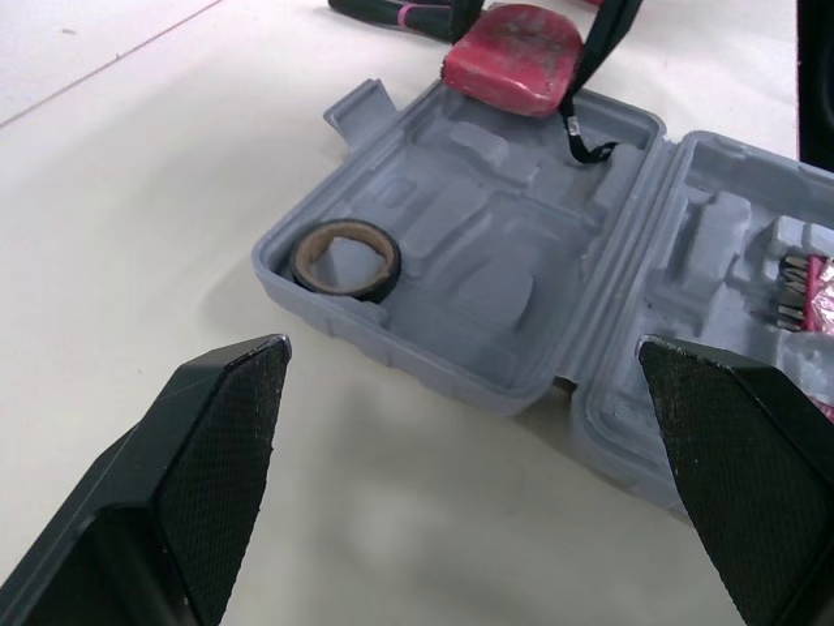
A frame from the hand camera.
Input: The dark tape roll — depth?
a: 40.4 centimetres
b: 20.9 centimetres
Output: b
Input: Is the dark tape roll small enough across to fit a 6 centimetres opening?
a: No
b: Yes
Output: b
